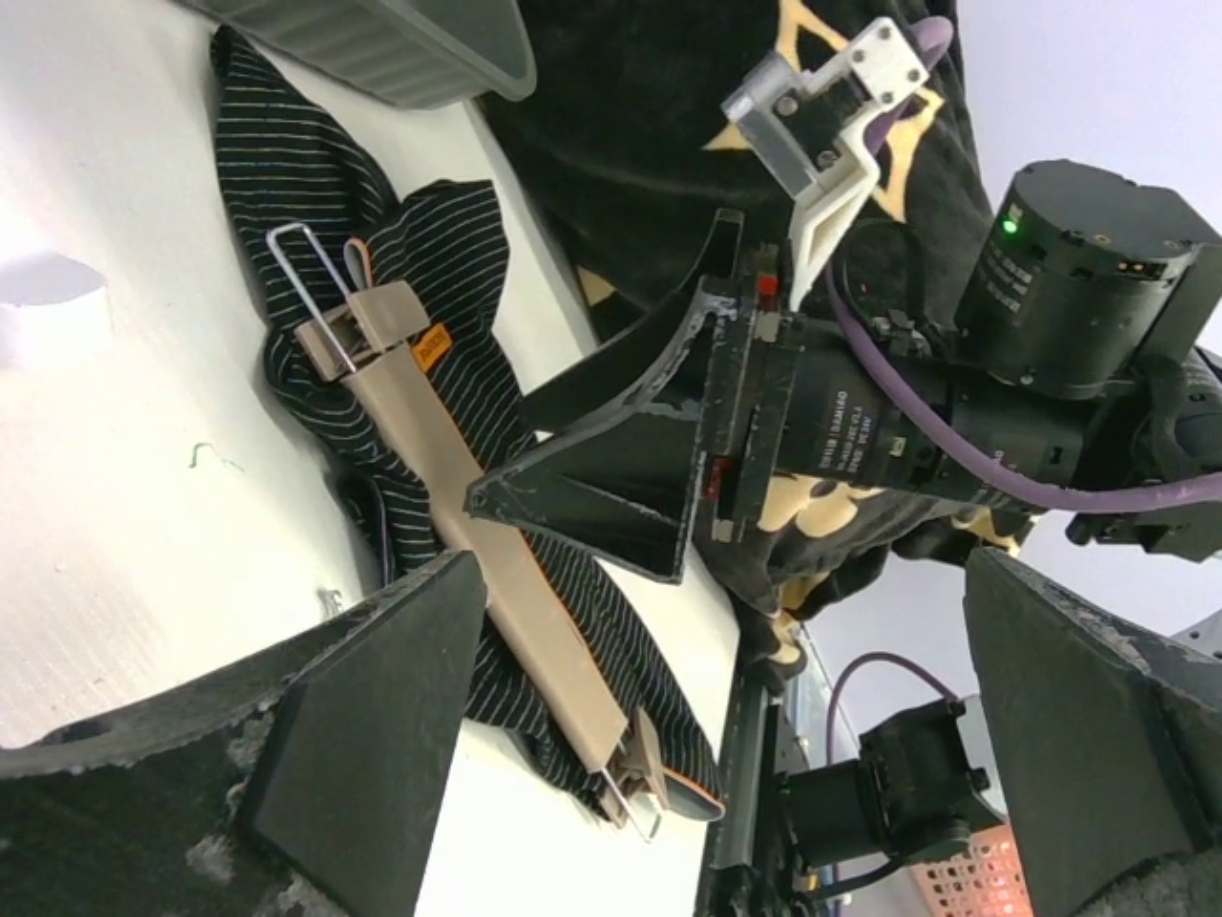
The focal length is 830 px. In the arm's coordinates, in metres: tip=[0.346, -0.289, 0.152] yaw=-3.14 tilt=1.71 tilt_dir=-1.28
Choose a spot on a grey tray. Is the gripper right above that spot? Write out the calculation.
Grey tray: pixel (426, 52)
Spot straight below the gripper: (148, 787)
Error right in the image ≈ -0.106 m, ignoring height (the point only appears right of the landing spot because of the viewpoint)
Error up in the image ≈ 0.264 m
Image right, in the arm's axes = (cos(yaw), sin(yaw)) = (cos(-3.14), sin(-3.14)) = (-1.000, -0.002)
Image up, in the arm's axes = (-sin(yaw), cos(yaw)) = (0.002, -1.000)
Move = error right × image right + error up × image up = -0.106 × (-1.000, -0.002) + 0.264 × (0.002, -1.000) = (0.107, -0.264) m
New position = tip + move = (0.346, -0.289) + (0.107, -0.264) = (0.453, -0.553) m
Length of the move = √(0.107² + (-0.264)²) = 0.285 m
Lined up (within 0.02 m)? 0.285 ≥ 0.02, so no
